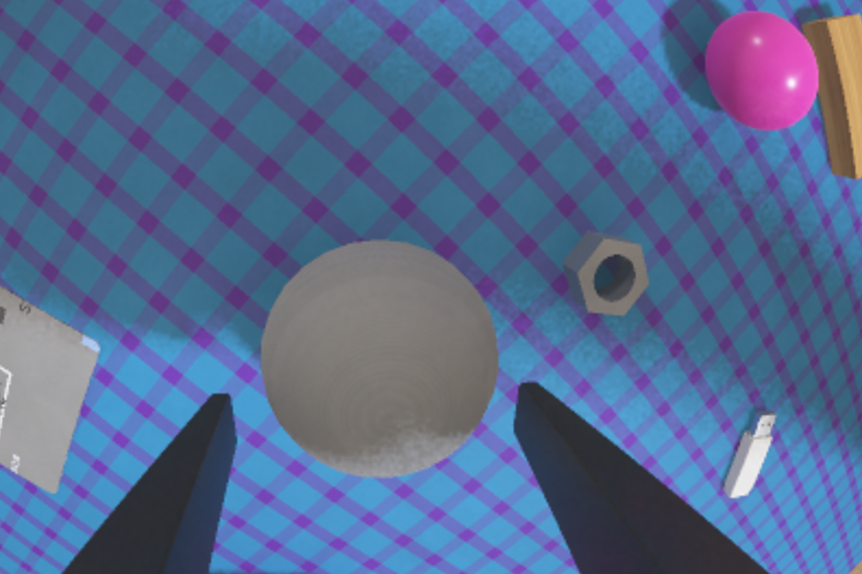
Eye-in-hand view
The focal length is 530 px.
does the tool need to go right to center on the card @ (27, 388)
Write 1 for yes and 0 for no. 0
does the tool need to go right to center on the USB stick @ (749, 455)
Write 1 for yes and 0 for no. 1
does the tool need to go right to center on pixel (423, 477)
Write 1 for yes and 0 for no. 1
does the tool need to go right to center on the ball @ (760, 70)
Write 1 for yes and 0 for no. 1
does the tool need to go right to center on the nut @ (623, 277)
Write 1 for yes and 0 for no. 1
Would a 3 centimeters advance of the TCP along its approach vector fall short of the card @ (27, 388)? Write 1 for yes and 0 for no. 1
